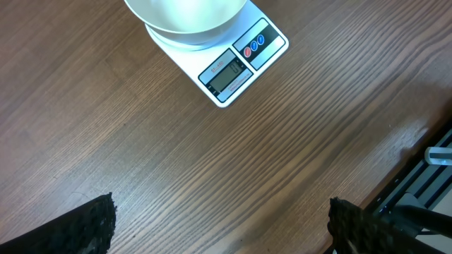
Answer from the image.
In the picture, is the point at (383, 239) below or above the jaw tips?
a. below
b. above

a

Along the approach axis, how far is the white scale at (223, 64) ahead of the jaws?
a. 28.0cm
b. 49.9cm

a

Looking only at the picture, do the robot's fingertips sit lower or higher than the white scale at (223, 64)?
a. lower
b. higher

a

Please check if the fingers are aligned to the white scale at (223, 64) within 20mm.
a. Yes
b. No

a

